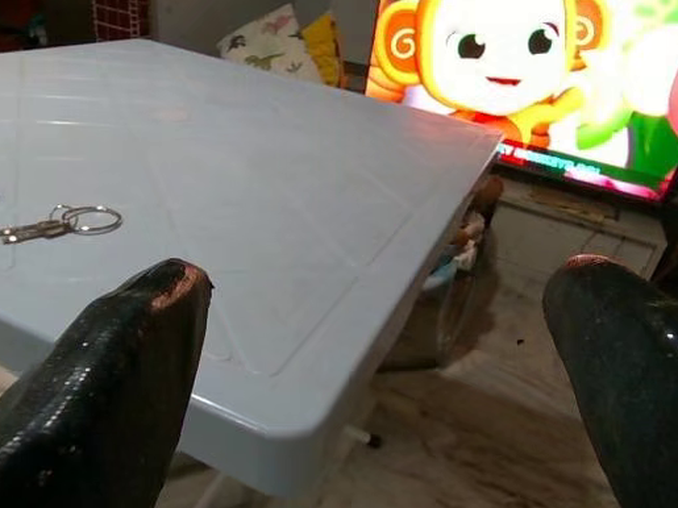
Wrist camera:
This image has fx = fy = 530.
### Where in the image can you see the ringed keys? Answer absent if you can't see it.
(61, 225)

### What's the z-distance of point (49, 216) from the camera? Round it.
It's roughly 0.42 m from the lens.

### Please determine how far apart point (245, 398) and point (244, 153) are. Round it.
0.38 m or so.

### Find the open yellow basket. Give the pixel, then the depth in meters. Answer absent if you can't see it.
absent

